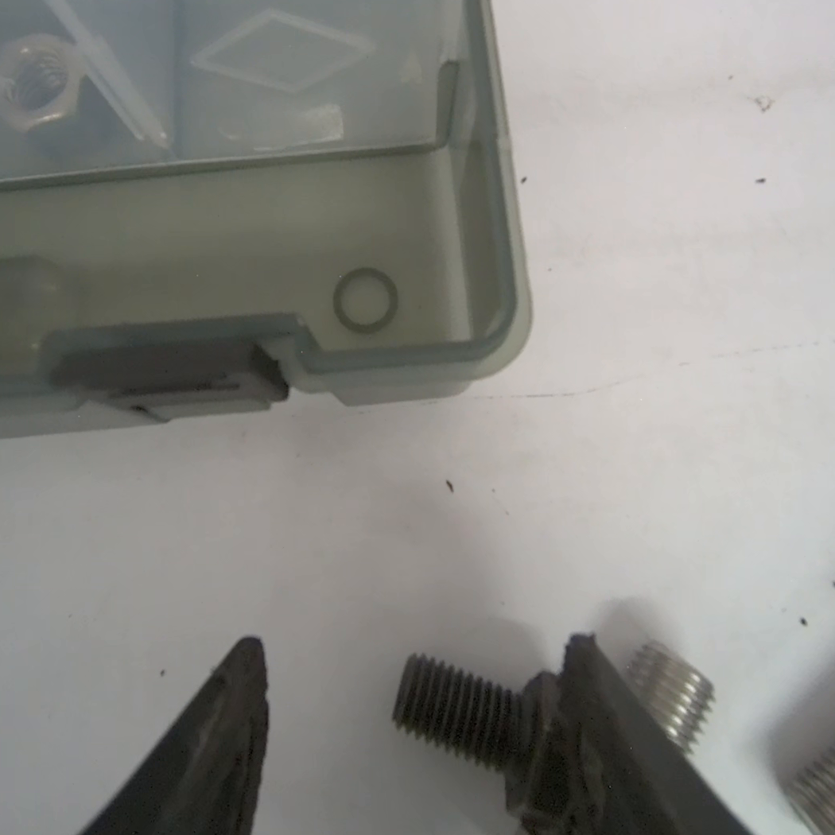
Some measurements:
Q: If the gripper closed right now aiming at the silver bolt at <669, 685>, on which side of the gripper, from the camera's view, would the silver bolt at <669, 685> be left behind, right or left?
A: right
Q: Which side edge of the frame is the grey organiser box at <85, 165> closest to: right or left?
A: left
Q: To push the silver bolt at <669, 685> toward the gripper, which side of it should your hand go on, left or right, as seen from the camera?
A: right
